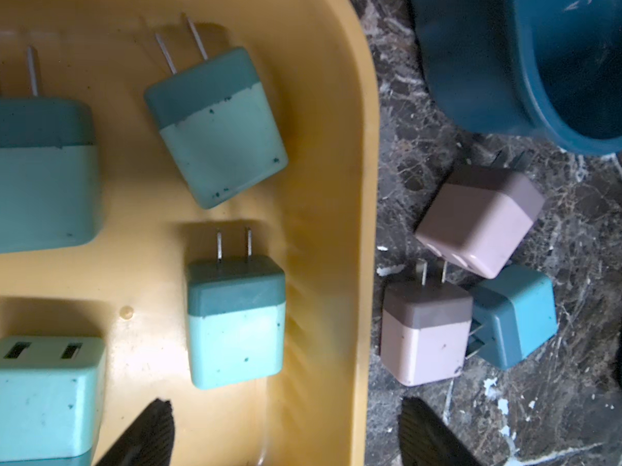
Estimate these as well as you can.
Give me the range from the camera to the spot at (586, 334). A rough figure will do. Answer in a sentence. Seen from the camera, the spot at (586, 334) lies at a depth of 28 centimeters.
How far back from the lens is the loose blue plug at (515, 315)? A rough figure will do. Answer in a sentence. From the lens, the loose blue plug at (515, 315) is about 20 centimeters away.
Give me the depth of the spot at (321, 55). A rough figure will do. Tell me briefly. The scene depth at the spot at (321, 55) is 11 centimeters.
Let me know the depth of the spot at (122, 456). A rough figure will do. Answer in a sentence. The spot at (122, 456) has a depth from the camera of 7 centimeters.
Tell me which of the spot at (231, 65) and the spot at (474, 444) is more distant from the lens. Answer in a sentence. Given the spot at (231, 65) and the spot at (474, 444), the farther one from the lens is the spot at (474, 444).
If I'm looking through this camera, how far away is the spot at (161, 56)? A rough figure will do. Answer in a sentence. The camera is separated from the spot at (161, 56) by 13 centimeters.
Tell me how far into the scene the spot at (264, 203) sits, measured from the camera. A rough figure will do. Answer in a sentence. Seen from the camera, the spot at (264, 203) lies at a depth of 16 centimeters.
